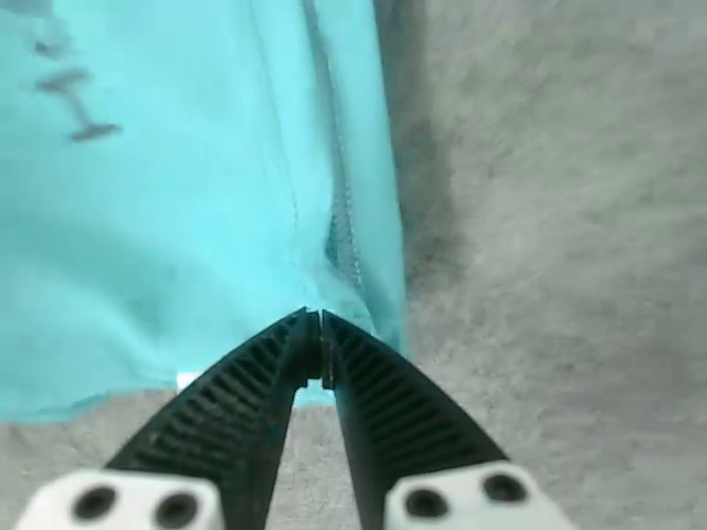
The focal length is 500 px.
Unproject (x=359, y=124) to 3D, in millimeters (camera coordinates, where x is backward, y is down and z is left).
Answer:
(-136, -36, -3)

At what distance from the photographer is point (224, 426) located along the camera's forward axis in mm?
91

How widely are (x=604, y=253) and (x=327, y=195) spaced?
91mm

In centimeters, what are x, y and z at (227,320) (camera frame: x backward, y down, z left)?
(-17.2, 2.1, 4.1)

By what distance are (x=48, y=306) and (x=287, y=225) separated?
88 mm

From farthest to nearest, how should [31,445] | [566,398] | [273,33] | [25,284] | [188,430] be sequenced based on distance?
[31,445] > [566,398] > [25,284] > [273,33] > [188,430]

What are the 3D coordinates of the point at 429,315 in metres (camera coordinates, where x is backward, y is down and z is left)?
(-0.177, 0.020, -0.029)

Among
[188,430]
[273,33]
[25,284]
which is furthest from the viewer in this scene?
[25,284]

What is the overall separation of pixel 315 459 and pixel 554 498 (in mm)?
105

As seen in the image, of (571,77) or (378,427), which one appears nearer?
(378,427)

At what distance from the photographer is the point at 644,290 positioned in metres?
0.17

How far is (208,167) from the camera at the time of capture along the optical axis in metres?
0.15

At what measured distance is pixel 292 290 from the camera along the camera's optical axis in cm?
16.2

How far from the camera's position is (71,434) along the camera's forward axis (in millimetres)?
217

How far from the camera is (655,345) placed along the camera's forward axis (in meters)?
0.18

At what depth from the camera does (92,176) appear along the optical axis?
150 millimetres

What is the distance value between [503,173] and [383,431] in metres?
0.09

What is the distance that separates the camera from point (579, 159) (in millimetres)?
146

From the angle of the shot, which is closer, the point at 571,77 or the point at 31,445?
the point at 571,77

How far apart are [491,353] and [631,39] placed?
108mm

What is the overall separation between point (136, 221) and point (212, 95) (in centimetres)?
4.8

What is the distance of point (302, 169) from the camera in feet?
0.46

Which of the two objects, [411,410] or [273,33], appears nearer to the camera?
[411,410]
